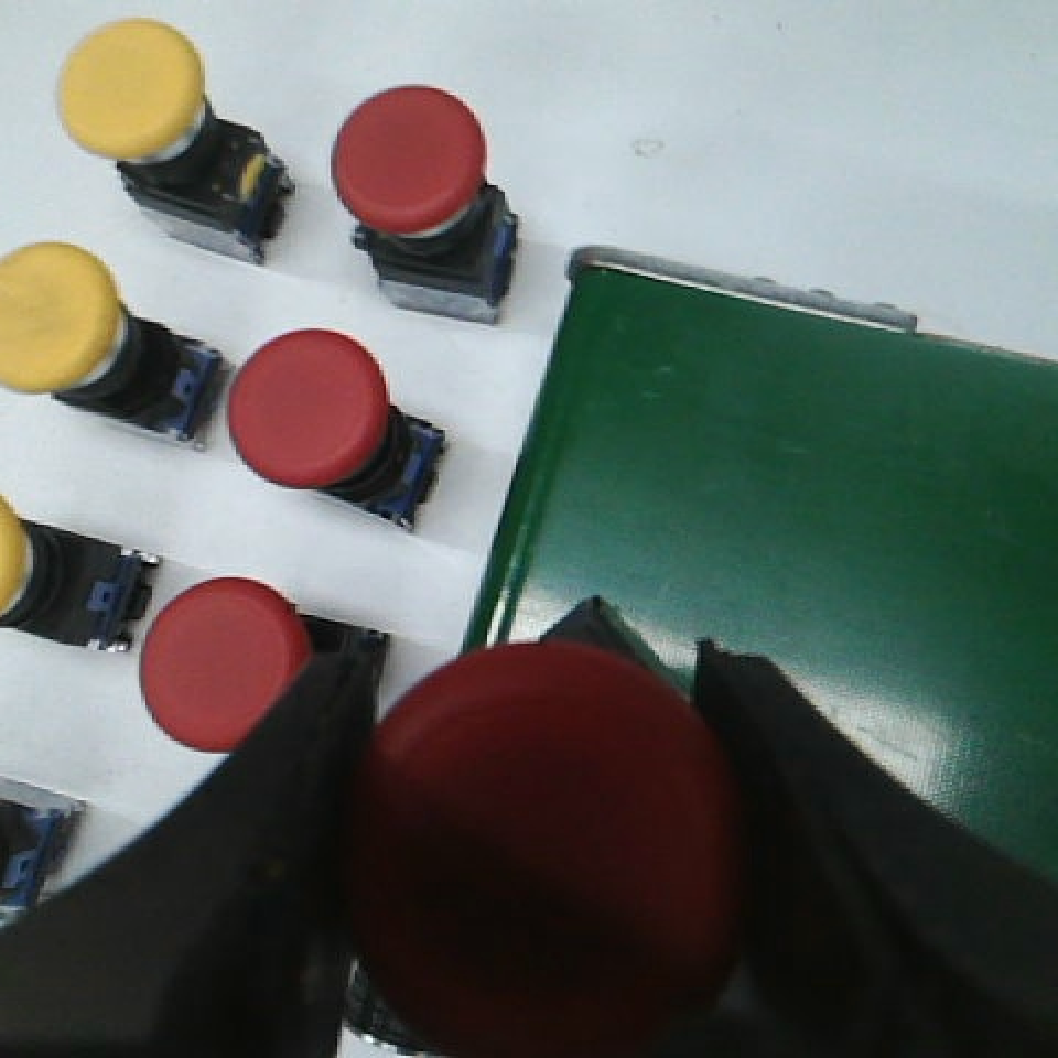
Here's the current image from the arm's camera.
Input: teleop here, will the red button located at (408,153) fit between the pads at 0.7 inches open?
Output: no
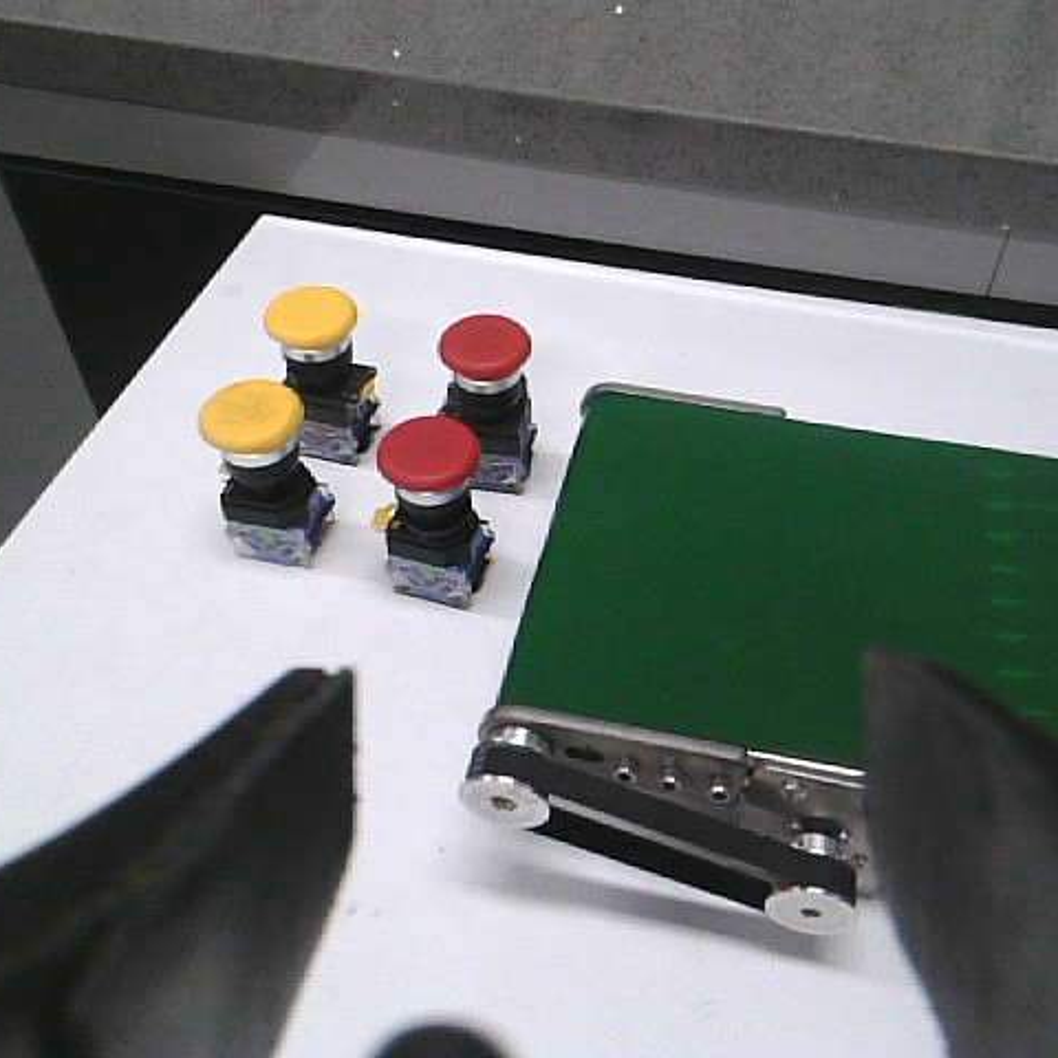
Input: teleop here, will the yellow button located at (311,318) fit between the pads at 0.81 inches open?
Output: no
